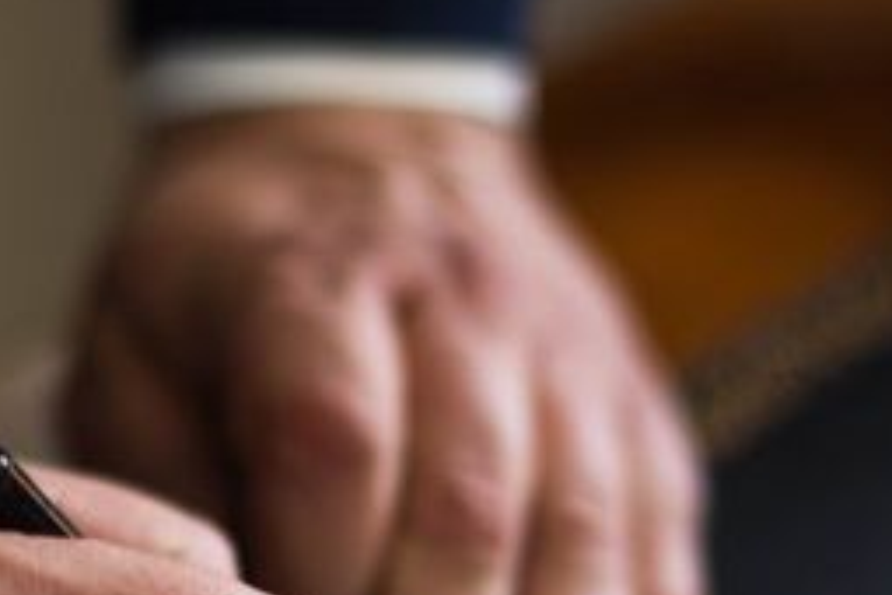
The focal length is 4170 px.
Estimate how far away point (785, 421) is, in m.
0.852
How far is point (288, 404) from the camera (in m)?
0.759
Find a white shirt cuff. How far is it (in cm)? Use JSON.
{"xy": [330, 78], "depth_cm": 84.1}
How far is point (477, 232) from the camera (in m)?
0.817
